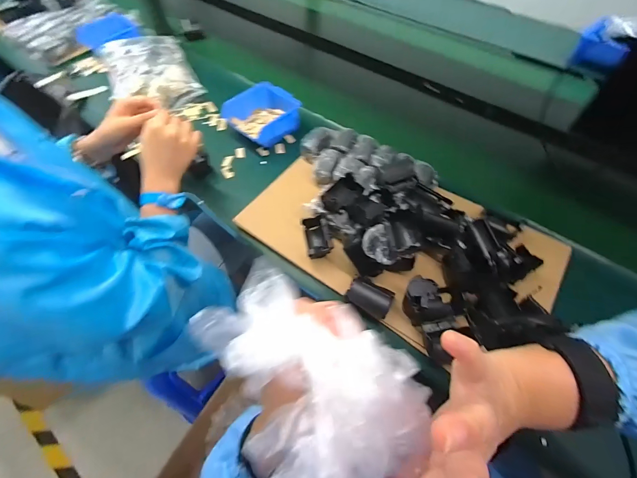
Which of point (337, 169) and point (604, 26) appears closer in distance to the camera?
point (337, 169)

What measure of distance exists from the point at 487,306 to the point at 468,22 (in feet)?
4.46

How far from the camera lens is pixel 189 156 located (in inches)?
21.26

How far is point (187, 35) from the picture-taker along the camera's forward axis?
1010mm

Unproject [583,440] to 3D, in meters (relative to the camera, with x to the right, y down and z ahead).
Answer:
(0.311, 0.236, 0.364)

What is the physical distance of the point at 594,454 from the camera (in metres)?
0.36

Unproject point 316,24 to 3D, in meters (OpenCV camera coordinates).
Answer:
(-0.007, -0.889, 1.282)

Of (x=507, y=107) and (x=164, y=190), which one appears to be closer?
(x=164, y=190)

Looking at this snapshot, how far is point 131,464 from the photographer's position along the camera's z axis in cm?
98.2

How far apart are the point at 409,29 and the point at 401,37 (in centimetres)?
4.5

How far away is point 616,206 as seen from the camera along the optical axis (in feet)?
2.44

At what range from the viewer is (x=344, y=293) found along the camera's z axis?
0.49 metres

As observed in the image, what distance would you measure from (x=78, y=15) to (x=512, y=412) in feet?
4.47

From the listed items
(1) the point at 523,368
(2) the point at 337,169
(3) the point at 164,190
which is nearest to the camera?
(1) the point at 523,368

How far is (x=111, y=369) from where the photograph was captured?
1.902 feet

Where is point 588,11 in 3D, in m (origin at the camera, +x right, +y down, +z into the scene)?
(0.991, -0.835, 1.136)

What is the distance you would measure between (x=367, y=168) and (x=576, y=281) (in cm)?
38.8

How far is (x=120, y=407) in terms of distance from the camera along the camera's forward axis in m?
1.04

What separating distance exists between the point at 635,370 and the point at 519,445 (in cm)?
30.2

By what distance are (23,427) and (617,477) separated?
148.9 centimetres

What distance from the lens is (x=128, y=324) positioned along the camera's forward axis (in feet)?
1.48

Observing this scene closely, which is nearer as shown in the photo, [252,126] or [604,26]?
[252,126]

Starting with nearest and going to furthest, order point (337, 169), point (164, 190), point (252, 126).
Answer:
point (164, 190) < point (337, 169) < point (252, 126)
